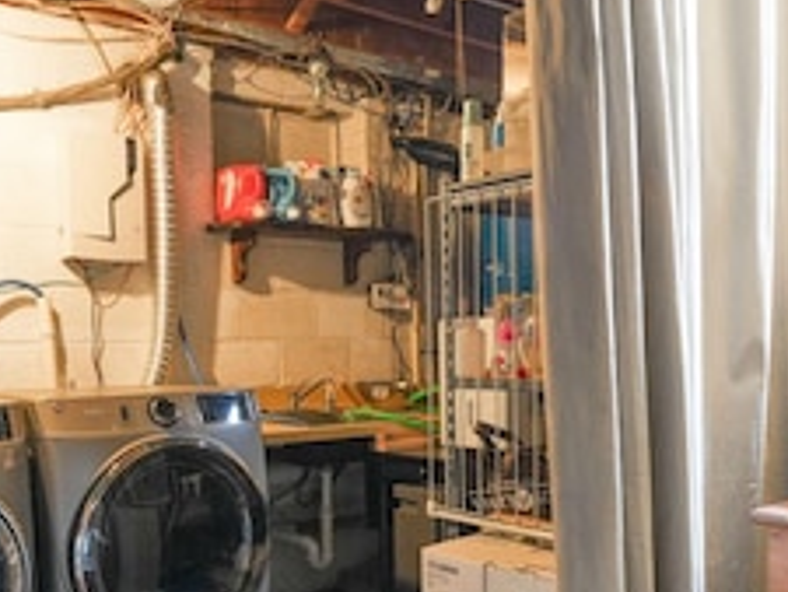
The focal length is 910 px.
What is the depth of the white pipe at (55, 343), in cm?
346.7
